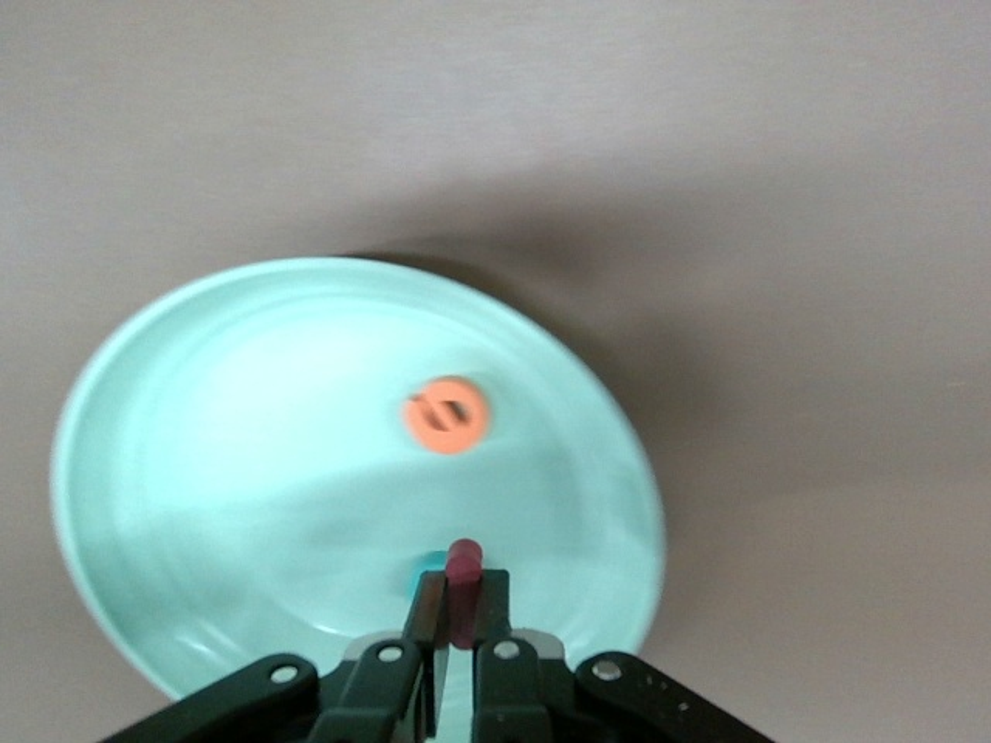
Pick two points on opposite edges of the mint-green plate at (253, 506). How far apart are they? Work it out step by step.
Real span ≈ 18.4 cm
Edges: (52, 493), (639, 443)
Span in the image = √((639 - 52)² + (493 - 443)²) = 589 px
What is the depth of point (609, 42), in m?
0.164
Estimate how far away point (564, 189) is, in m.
0.177
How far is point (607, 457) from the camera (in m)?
0.184
